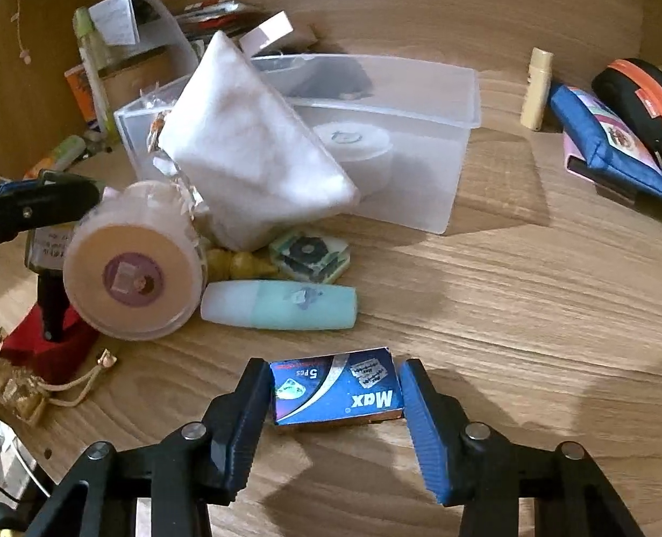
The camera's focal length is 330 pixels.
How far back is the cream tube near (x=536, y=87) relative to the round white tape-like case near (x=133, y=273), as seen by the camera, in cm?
Approx. 15.5 cm.
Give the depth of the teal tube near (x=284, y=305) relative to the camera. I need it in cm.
Approx. 14.2 cm.
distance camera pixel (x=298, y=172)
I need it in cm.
Approx. 15.3 cm.
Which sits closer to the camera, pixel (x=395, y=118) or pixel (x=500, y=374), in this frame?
Pixel (x=500, y=374).
